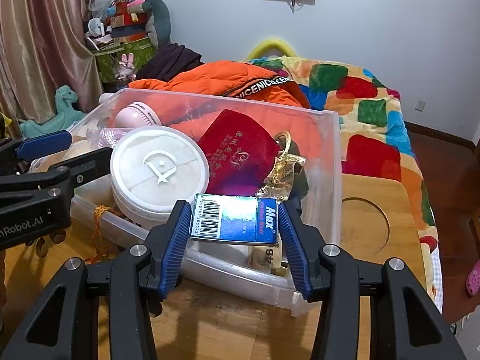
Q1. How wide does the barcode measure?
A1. 13 millimeters

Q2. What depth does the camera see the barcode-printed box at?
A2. 116 millimeters

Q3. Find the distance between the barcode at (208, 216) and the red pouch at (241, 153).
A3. 67 millimeters

